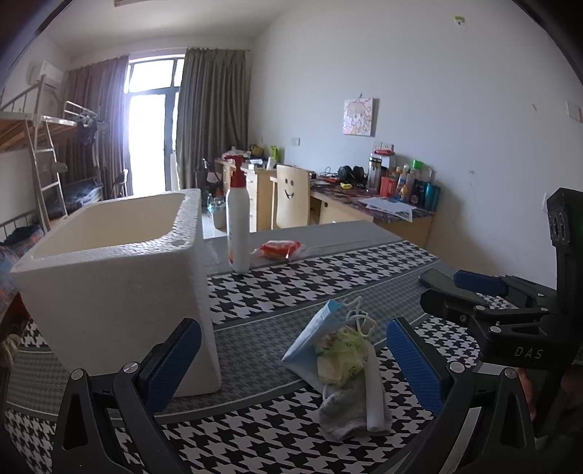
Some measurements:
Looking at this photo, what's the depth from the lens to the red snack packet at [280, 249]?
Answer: I'd estimate 0.439m.
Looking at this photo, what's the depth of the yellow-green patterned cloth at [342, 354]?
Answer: I'd estimate 0.200m.
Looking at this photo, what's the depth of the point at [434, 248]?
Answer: I'd estimate 1.120m.
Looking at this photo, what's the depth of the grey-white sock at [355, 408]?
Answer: I'd estimate 0.165m.
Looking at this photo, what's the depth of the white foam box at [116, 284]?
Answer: I'd estimate 0.104m.
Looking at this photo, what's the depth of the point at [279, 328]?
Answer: I'd estimate 0.281m.
